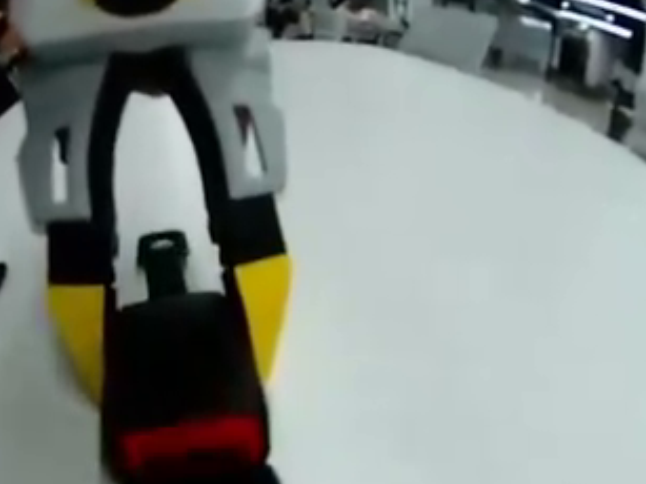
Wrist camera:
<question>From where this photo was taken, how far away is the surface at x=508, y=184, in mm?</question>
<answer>408 mm or so.</answer>
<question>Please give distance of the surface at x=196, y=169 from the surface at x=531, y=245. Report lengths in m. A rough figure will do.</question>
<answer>My estimate is 0.26 m.</answer>
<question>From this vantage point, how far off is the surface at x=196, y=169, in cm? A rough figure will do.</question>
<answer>35 cm, roughly.</answer>
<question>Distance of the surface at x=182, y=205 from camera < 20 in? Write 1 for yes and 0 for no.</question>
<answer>1</answer>
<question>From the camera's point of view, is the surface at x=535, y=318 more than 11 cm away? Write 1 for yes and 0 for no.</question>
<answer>1</answer>
